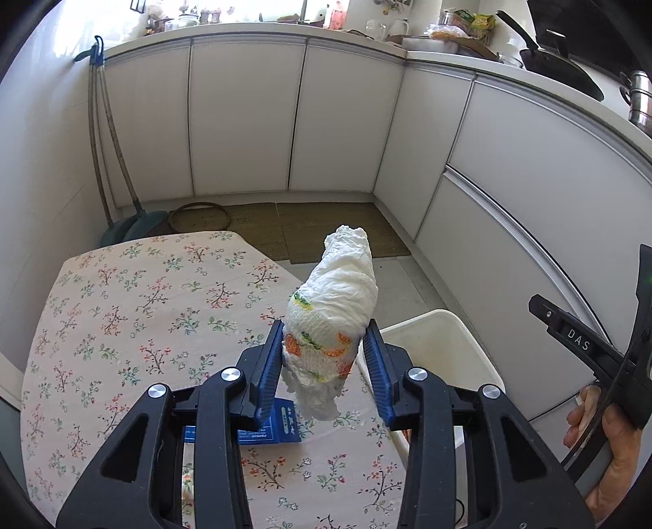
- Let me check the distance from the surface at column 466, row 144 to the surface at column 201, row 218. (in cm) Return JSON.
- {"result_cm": 99.0}
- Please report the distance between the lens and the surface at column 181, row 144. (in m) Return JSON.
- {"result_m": 0.739}
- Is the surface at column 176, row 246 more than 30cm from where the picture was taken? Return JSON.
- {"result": true}
